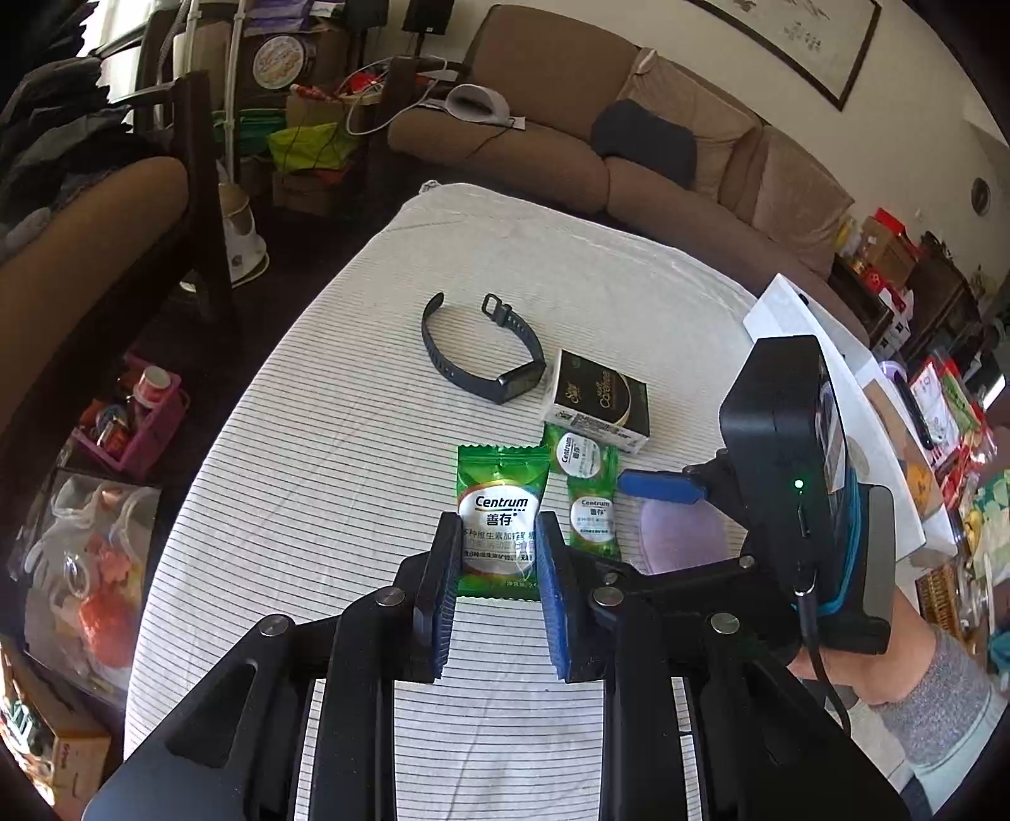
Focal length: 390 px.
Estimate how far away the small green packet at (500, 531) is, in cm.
13.2
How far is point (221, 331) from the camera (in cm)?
71.7
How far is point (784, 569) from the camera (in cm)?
9.2
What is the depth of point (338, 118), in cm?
83.0
